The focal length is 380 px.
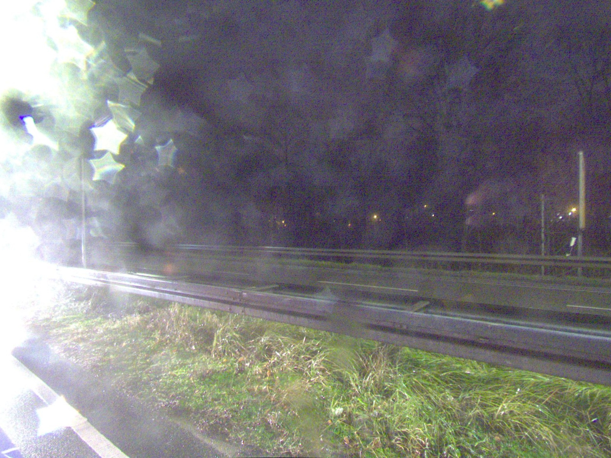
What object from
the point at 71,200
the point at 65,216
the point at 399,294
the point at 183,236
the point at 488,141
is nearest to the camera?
the point at 399,294

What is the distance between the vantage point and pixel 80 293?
7.78 m

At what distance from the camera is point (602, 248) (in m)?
13.0

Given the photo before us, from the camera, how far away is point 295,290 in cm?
926

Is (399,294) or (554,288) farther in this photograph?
(554,288)

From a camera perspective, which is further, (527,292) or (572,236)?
(572,236)

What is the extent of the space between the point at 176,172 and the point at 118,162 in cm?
3180

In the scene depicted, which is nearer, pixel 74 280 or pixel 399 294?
pixel 74 280

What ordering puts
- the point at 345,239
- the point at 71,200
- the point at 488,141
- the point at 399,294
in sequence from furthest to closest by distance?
1. the point at 71,200
2. the point at 345,239
3. the point at 488,141
4. the point at 399,294

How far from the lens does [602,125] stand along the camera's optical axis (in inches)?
1380

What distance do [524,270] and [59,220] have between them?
5458 cm

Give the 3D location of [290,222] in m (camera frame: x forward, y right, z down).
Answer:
(49.46, -2.06, -0.78)

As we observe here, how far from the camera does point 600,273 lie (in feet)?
40.3

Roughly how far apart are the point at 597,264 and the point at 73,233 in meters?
54.2

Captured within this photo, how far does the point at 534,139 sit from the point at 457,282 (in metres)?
14.8

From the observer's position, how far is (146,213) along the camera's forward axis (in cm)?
3374

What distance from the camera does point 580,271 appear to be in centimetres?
1240

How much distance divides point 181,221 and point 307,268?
20.0m

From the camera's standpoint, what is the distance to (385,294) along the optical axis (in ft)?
29.8

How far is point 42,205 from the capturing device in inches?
1880

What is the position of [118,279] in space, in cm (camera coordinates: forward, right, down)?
(614, -312, 82)

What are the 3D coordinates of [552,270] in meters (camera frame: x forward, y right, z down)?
(13.16, 8.12, 1.34)

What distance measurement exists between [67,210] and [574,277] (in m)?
53.9
